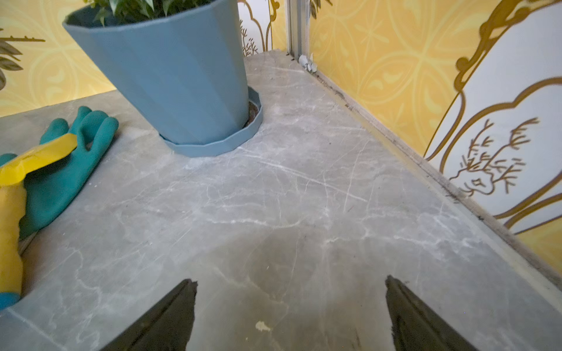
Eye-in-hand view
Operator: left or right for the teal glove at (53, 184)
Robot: Looks like left.
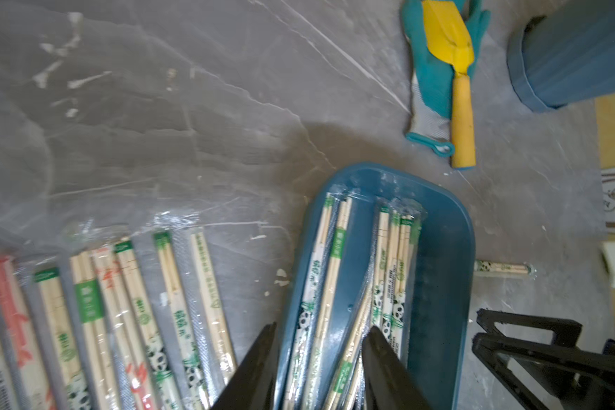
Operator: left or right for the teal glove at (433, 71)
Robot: Looks like right.
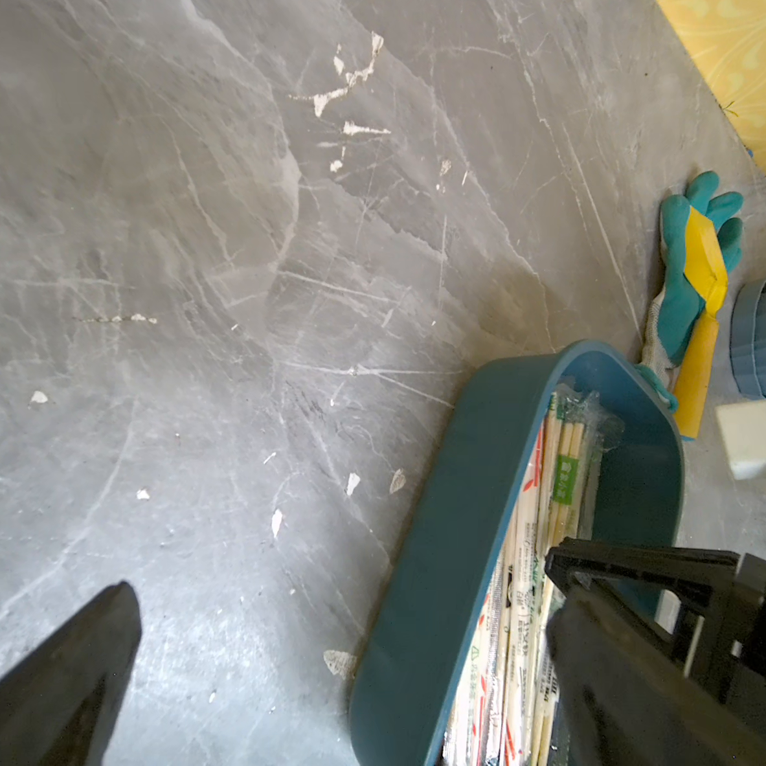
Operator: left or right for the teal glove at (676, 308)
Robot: Looks like right.
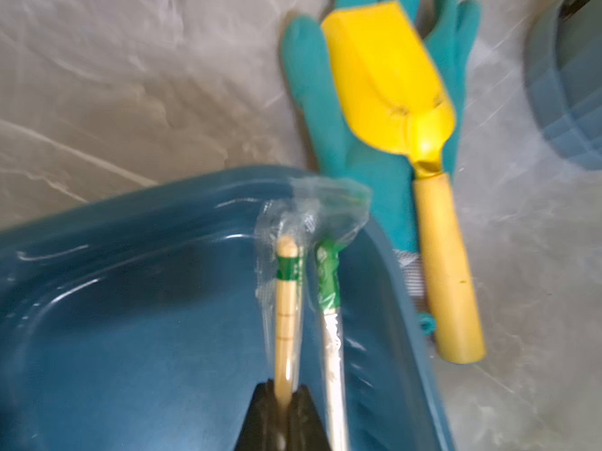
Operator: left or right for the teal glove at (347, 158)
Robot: Looks like right.
